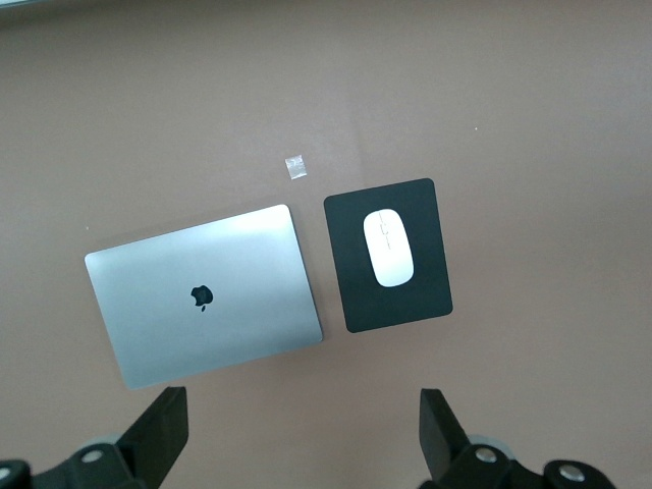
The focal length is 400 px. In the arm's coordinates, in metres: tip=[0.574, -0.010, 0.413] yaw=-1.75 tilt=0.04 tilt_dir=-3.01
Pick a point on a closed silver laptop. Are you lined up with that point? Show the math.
Closed silver laptop: pixel (204, 295)
Spot straight below the gripper: (318, 254)
Offset right in the image ~ -0.166 m
Offset up in the image ~ -0.054 m
Image right, in the arm's axes = (cos(yaw), sin(yaw)) = (cos(-1.75), sin(-1.75)) = (-0.178, -0.984)
Image up, in the arm's axes = (-sin(yaw), cos(yaw)) = (0.984, -0.178)
Move = offset right * image right + offset up * image up = -0.166 * (-0.178, -0.984) + (-0.054) * (0.984, -0.178) = (-0.024, 0.173) m
Goal = tip + move = (0.574, -0.010) + (-0.024, 0.173) = (0.550, 0.163) m
Distance to move = sqrt((-0.024)**2 + 0.173**2) = 0.175 m
Lined up (within 0.02 m)? 0.175 >= 0.02, so no
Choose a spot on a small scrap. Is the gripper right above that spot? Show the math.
Small scrap: pixel (295, 166)
Spot straight below the gripper: (318, 254)
Offset right in the image ~ -0.030 m
Offset up in the image ~ 0.128 m
Image right, in the arm's axes = (cos(yaw), sin(yaw)) = (cos(-1.75), sin(-1.75)) = (-0.178, -0.984)
Image up, in the arm's axes = (-sin(yaw), cos(yaw)) = (0.984, -0.178)
Move = offset right * image right + offset up * image up = -0.030 * (-0.178, -0.984) + 0.128 * (0.984, -0.178) = (0.131, 0.007) m
Goal = tip + move = (0.574, -0.010) + (0.131, 0.007) = (0.705, -0.003) m
Distance to move = sqrt(0.131**2 + 0.007**2) = 0.131 m
Lined up (within 0.02 m)? 0.131 >= 0.02, so no
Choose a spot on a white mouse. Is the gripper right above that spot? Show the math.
White mouse: pixel (389, 248)
Spot straight below the gripper: (318, 254)
Offset right in the image ~ 0.103 m
Offset up in the image ~ 0.009 m
Image right, in the arm's axes = (cos(yaw), sin(yaw)) = (cos(-1.75), sin(-1.75)) = (-0.178, -0.984)
Image up, in the arm's axes = (-sin(yaw), cos(yaw)) = (0.984, -0.178)
Move = offset right * image right + offset up * image up = 0.103 * (-0.178, -0.984) + 0.009 * (0.984, -0.178) = (-0.009, -0.103) m
Goal = tip + move = (0.574, -0.010) + (-0.009, -0.103) = (0.565, -0.113) m
Distance to move = sqrt((-0.009)**2 + (-0.103)**2) = 0.103 m
Lined up (within 0.02 m)? 0.103 >= 0.02, so no
